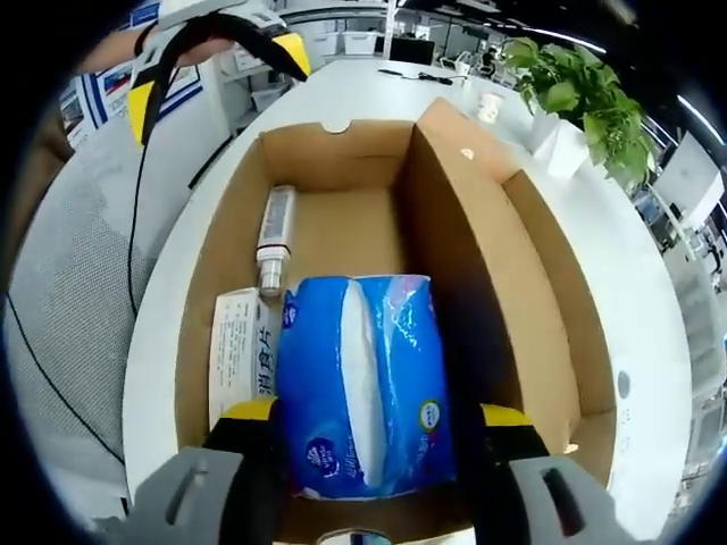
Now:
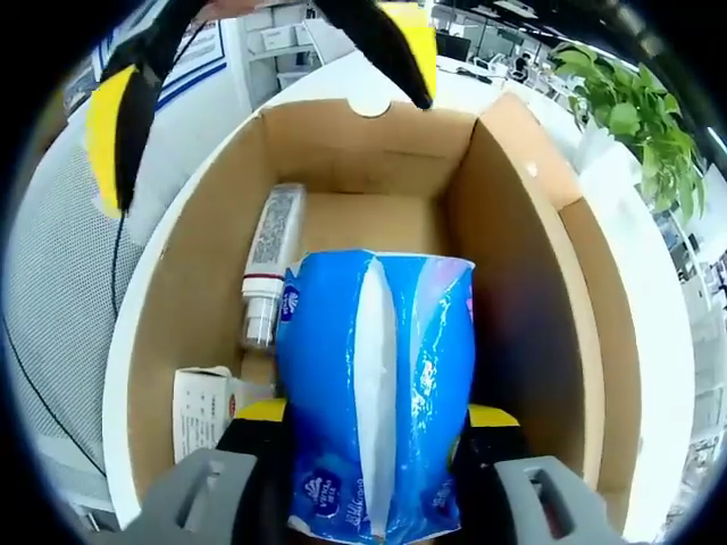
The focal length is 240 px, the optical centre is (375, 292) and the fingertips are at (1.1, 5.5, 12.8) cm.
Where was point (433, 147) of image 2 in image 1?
[385, 149]
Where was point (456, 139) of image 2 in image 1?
[401, 141]
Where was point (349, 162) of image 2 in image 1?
[326, 168]
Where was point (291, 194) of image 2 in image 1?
[286, 193]
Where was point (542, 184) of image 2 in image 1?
[481, 165]
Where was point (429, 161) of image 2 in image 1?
[385, 159]
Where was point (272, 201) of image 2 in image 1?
[272, 198]
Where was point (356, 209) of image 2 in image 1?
[334, 203]
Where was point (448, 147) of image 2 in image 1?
[396, 148]
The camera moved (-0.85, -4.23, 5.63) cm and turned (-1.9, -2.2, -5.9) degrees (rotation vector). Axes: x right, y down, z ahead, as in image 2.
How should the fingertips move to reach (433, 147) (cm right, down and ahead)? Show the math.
Same point in image 1: (385, 149)
Lens distortion: too large to triangulate
Estimated depth ≈ 14.5 cm
Right of the camera ≈ 4.1 cm
Down from the camera ≈ -10.4 cm
Offset = (right, down, depth) − fingertips = (4.1, -10.4, 14.5) − (1.1, 5.5, 12.8) = (3.0, -15.9, 1.7) cm
Between the fingers? no
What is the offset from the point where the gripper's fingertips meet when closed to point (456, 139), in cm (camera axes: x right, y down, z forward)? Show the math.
Same point in image 1: (401, 141)
Lens distortion: too large to triangulate
Estimated depth ≈ 13.6 cm
Right of the camera ≈ 5.6 cm
Down from the camera ≈ -10.8 cm
Offset = (right, down, depth) − fingertips = (5.6, -10.8, 13.6) − (1.1, 5.5, 12.8) = (4.5, -16.3, 0.8) cm
Between the fingers? no
